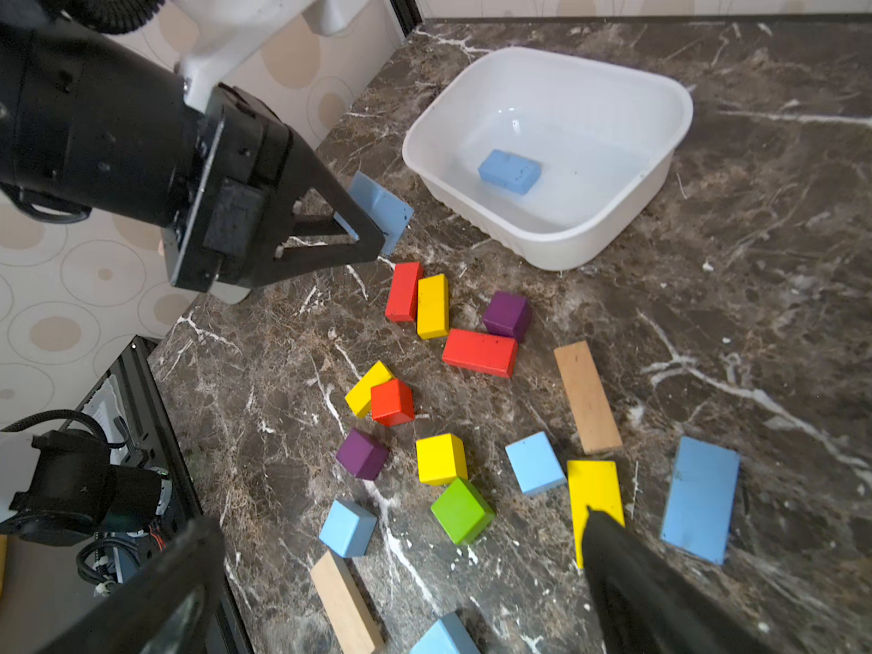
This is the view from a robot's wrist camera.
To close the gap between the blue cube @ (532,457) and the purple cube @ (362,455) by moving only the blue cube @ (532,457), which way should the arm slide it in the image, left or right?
left
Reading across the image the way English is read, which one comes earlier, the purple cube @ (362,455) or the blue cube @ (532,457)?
the purple cube
